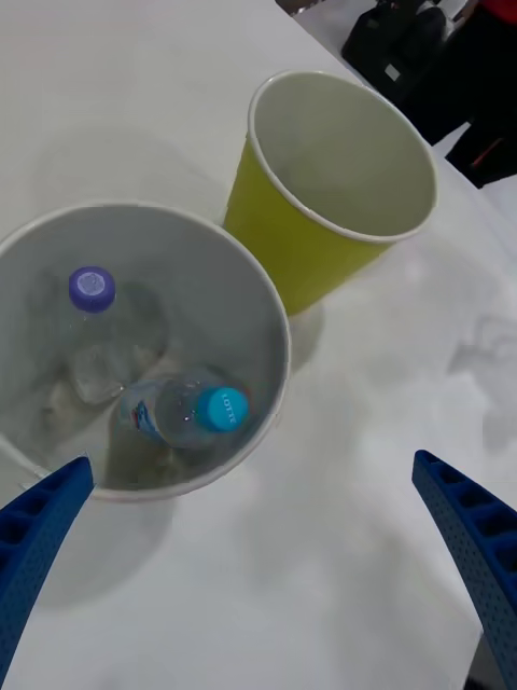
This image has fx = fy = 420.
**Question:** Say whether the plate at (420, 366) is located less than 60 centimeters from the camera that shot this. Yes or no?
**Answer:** not in the image

**Question:** Kindly provide the distance between the spot at (461, 199) and the green bin at (302, 249). Report lengths in cm.
**Answer:** 56.8

**Question:** Locate a purple-blue cap with one point.
**Answer:** (92, 288)

